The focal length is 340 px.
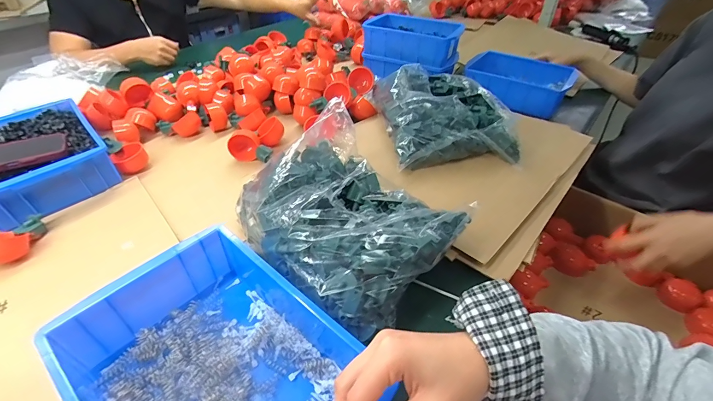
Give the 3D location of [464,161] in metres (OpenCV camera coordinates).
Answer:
(0.211, -0.076, 0.673)

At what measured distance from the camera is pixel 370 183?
52.3 cm

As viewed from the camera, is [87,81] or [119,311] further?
[87,81]

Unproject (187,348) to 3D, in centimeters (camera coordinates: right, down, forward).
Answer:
(-19.0, 16.6, 38.6)

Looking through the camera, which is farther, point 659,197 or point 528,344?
point 659,197

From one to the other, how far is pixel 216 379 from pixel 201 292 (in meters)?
0.126

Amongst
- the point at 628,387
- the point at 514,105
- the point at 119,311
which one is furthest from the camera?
the point at 514,105

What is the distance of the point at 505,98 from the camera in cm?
88.6

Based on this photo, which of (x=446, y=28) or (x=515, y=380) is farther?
(x=446, y=28)

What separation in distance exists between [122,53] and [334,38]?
0.641 m

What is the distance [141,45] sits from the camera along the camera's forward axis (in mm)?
1044

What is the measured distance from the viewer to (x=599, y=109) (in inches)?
35.37

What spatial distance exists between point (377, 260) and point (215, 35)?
242.0 cm

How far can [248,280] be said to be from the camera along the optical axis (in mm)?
469

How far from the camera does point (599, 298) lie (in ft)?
2.299

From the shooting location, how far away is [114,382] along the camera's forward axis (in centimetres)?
36.4

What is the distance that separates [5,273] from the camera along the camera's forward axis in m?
0.509

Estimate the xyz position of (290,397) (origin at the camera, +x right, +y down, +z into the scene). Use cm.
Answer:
(-7.0, 20.8, 36.4)

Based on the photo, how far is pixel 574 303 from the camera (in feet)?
2.268

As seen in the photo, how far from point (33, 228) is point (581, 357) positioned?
2.501 feet

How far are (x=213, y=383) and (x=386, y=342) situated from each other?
0.228m

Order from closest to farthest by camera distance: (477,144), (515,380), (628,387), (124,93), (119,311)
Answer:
(515,380), (628,387), (119,311), (477,144), (124,93)

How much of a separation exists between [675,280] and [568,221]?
0.698 ft
